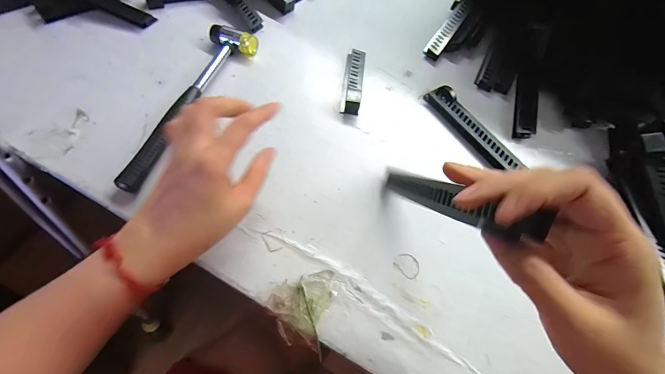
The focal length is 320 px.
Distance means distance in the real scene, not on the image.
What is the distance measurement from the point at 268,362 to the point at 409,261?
286 millimetres

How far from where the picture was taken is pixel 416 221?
333mm

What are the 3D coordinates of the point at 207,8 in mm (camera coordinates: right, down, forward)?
(-178, -253, 460)

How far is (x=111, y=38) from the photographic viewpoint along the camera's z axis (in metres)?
0.414

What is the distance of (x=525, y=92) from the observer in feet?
1.349

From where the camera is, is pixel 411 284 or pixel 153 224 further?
pixel 411 284

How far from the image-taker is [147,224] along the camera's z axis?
25.5cm

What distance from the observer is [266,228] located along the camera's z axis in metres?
0.319

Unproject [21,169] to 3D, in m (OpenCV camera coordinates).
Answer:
(-0.339, -0.019, 0.354)

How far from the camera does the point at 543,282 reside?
155mm

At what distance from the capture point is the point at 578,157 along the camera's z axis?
376 mm

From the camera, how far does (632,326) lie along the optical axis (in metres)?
0.145

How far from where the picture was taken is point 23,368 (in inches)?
9.34

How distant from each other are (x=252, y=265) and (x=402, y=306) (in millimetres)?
142

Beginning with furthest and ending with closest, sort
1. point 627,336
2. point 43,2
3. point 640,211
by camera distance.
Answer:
point 43,2
point 640,211
point 627,336

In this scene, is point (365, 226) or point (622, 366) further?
point (365, 226)

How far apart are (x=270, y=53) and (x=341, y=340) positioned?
0.353 meters

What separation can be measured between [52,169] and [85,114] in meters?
0.070

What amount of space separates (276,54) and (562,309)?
403 millimetres

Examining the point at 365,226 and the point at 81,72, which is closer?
the point at 365,226

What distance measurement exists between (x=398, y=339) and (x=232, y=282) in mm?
155

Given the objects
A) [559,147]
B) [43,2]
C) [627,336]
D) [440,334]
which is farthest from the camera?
[43,2]

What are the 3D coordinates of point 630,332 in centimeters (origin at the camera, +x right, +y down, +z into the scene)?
(13.3, 6.5, 14.5)
